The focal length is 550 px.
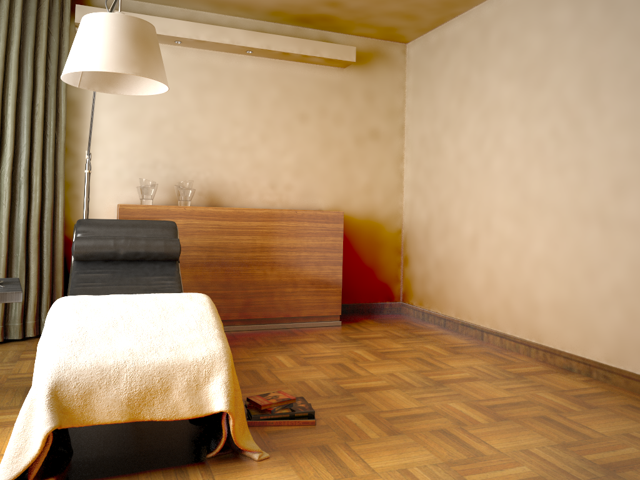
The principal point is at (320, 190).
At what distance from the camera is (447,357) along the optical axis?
3.42 metres

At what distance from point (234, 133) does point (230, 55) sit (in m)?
0.64

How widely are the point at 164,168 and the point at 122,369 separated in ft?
8.83

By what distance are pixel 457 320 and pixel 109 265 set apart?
257cm

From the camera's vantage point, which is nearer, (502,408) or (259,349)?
(502,408)

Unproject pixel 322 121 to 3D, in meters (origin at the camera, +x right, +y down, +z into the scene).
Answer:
(0.02, -0.60, 4.79)

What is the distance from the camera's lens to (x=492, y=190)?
3916 mm

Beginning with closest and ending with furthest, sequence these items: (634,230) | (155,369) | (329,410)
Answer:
1. (155,369)
2. (329,410)
3. (634,230)

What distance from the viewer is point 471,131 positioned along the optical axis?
4.17 m

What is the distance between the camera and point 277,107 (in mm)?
4650

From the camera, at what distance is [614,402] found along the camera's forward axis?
264 centimetres

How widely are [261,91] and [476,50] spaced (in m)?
1.74

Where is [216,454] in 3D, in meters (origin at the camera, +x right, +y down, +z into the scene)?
(-0.36, 0.92, 1.93)

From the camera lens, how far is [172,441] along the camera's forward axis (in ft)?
6.73

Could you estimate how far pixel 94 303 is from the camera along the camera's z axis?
6.85ft

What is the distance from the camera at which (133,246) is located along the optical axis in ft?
10.0

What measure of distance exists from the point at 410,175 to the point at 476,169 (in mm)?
944

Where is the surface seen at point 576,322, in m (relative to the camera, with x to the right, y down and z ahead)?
(1.48, 0.76, 3.18)

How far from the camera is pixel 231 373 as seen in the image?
1894mm

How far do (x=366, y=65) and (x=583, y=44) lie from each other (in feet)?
6.87

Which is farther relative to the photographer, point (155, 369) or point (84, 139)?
point (84, 139)

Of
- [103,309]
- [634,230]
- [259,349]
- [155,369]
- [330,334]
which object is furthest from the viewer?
[330,334]

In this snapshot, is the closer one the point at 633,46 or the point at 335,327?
the point at 633,46
